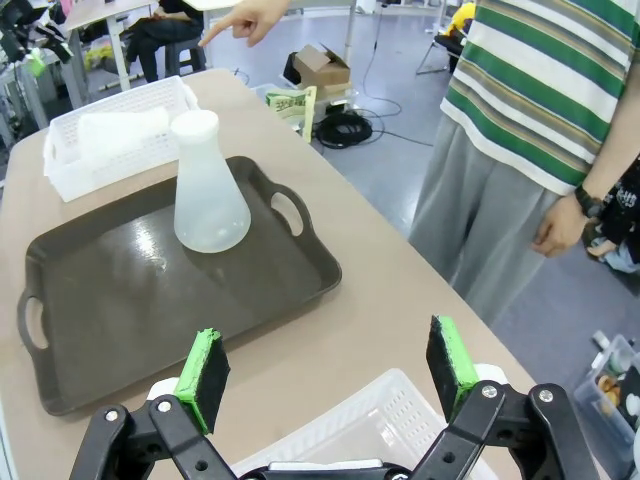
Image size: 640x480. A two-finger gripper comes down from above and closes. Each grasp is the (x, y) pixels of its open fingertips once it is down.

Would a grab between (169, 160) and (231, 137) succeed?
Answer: Yes

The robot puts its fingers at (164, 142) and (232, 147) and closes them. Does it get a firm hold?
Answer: Yes

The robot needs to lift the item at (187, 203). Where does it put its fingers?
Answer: [[164, 144], [230, 149]]

